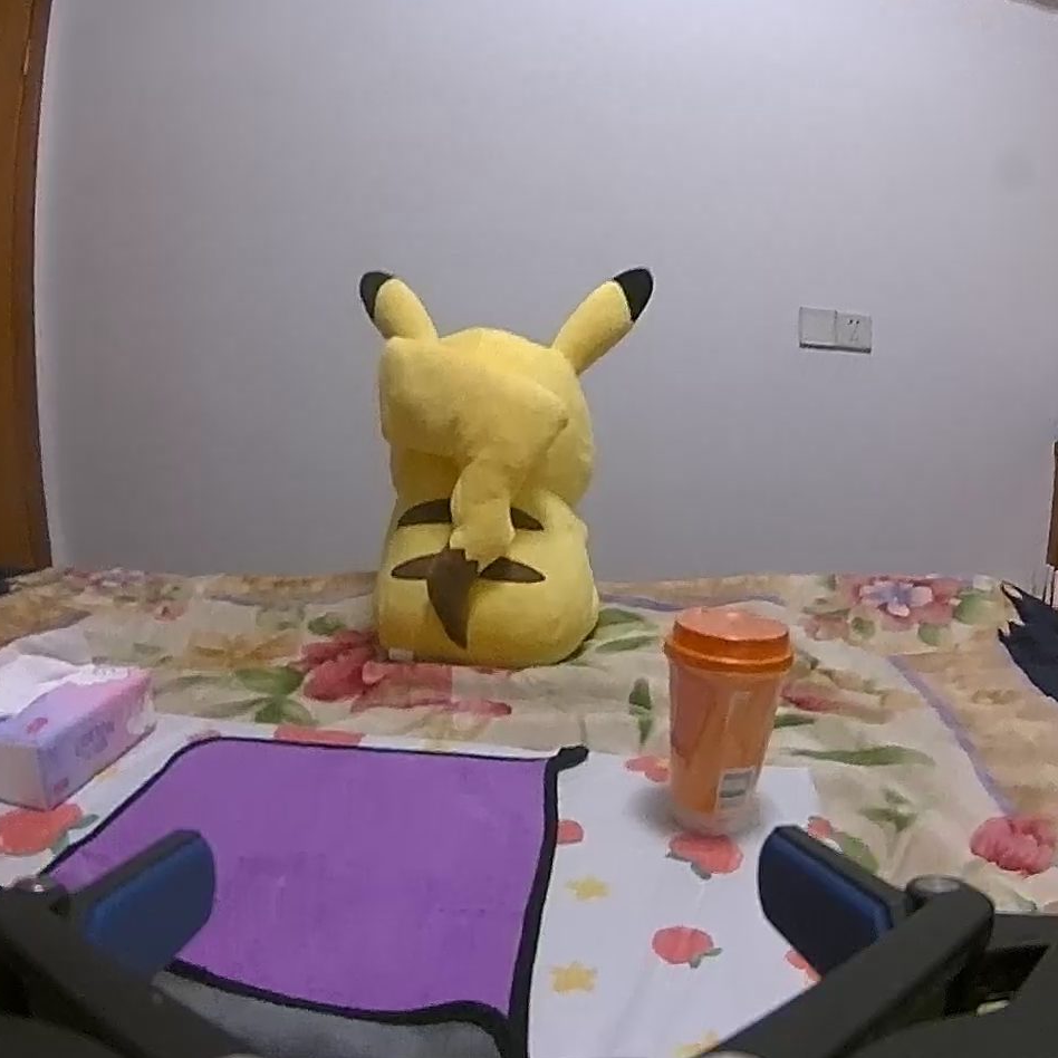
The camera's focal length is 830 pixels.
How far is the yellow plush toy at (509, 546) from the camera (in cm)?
88.0
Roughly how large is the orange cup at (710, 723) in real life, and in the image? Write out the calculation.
Physical span ≈ 14.3 cm
Edge pixels: (685, 825), (740, 610)
Apparent span = sqrt((740 - 685)^2 + (825 - 610)^2) = 222 px
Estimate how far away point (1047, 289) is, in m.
1.496
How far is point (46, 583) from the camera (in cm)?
106.6
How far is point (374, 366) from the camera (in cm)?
179.3
